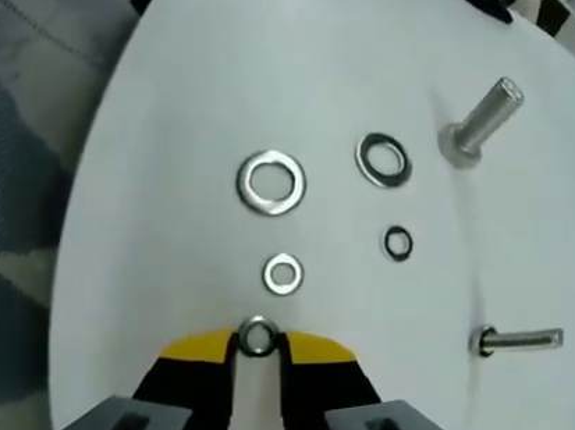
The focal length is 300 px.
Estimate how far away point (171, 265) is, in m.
0.13
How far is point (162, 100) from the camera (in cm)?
17.1
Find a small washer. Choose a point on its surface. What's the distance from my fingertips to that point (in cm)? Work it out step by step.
Where the fingertips would meet: pixel (257, 339), depth ≈ 12.5 cm
Small washer: pixel (283, 288), depth ≈ 13.0 cm
Ahead = object depth - fingertip depth = 13.0 - 12.5 = 0.5 cm
Right of the fingertips ≈ 1.2 cm
Down from the fingertips ≈ -2.3 cm
Straight-line distance = sqrt(ahead^2 + right^2 + down^2) = sqrt(0.5^2 + 1.2^2 + (-2.3)^2) = 2.6 cm
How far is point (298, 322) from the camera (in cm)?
12.4
